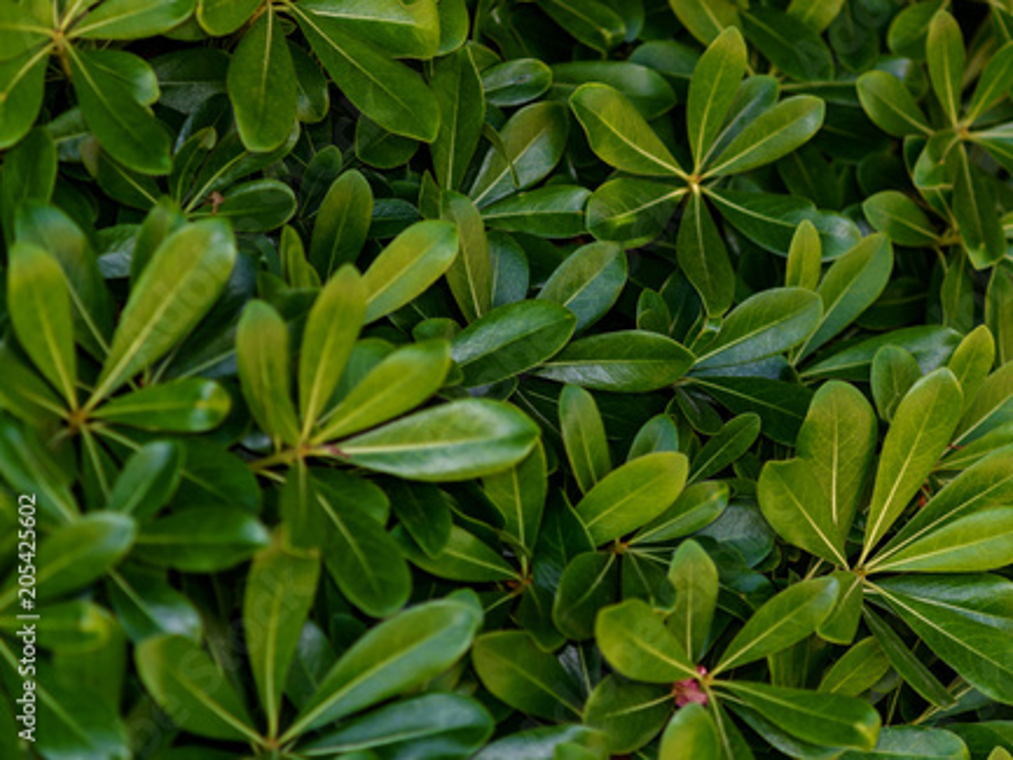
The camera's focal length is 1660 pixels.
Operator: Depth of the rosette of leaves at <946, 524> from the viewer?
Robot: around 632 millimeters
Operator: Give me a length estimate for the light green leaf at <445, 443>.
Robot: around 66 millimeters
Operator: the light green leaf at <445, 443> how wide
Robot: around 25 millimeters
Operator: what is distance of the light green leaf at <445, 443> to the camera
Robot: around 555 millimeters
